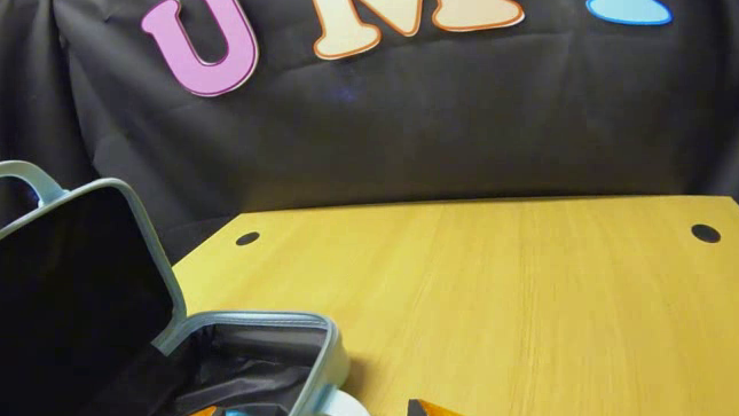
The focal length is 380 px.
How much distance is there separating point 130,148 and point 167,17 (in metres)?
0.418

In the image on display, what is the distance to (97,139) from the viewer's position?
823 mm

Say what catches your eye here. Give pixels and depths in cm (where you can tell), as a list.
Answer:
- handle (20,173)
- tabletop (552,314): 39.2 cm

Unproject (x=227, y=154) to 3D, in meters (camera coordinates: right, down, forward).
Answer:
(-0.320, -0.148, 0.793)

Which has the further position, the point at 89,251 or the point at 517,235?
the point at 517,235

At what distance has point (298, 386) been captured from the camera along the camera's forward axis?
33.5 centimetres

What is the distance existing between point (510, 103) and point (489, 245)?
0.300m

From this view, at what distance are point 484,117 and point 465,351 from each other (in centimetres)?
47.1

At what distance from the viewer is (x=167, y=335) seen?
364mm

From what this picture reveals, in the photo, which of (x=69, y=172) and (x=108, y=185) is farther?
(x=69, y=172)

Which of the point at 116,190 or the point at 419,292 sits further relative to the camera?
the point at 419,292

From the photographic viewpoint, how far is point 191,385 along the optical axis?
1.167 feet

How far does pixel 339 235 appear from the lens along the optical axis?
689 millimetres

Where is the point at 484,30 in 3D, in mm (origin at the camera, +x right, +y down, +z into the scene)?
(214, -362, 567)

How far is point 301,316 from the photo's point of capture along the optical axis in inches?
13.71

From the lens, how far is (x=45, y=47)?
2.131 ft

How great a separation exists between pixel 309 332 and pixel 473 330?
7.60 inches

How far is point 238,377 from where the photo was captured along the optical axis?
36.1cm
